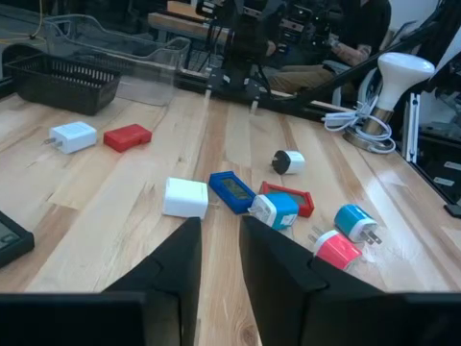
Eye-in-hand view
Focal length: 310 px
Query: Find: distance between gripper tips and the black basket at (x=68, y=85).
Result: Approx. 441mm
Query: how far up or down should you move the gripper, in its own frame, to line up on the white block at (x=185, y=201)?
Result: 77mm down
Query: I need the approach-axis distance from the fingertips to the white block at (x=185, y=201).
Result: Approx. 193mm
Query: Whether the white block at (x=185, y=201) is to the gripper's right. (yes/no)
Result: No
